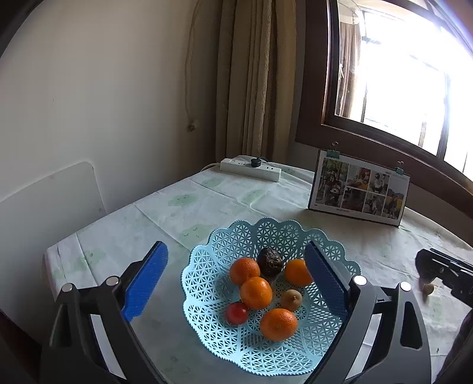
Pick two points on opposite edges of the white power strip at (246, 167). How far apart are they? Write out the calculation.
Actual size ≈ 18.6 cm
Edge pixels: (220, 162), (280, 174)
Size in the image = √((280 − 220)² + (174 − 162)²) = 61 px
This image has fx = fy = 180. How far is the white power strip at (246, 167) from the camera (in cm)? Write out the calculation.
Depth = focal length × actual size / size in the image = 180 × 18.6 / 61 = 54.9 cm
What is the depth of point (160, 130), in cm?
67.1
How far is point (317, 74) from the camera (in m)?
0.65
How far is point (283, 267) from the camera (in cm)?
24.9
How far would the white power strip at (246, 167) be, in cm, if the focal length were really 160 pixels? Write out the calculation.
Depth = focal length × actual size / size in the image = 160 × 18.6 / 61 = 48.8 cm
